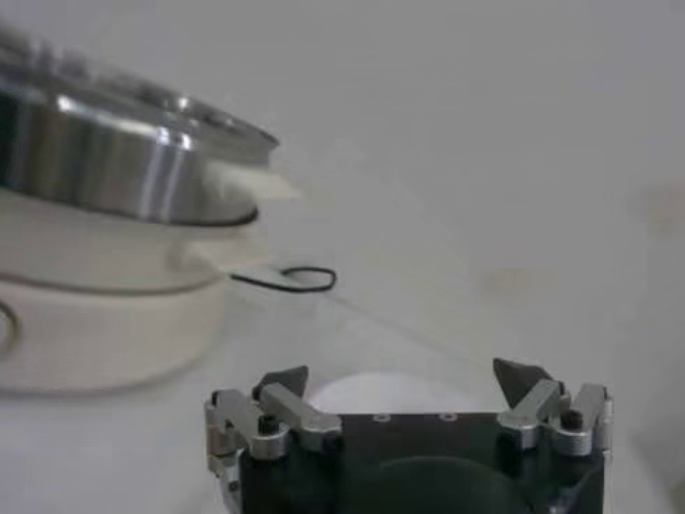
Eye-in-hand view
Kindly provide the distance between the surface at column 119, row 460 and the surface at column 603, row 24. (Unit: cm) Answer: 71.0 cm.
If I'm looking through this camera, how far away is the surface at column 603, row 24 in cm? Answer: 57.8 cm.
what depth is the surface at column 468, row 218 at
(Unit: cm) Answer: 65.7 cm.
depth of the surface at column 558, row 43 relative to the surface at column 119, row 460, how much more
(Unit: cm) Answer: 28.5 cm.
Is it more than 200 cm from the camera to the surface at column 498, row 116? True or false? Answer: False.
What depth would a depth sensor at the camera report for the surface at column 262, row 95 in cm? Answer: 77.3 cm.
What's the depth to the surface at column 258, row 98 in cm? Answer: 77.6 cm.
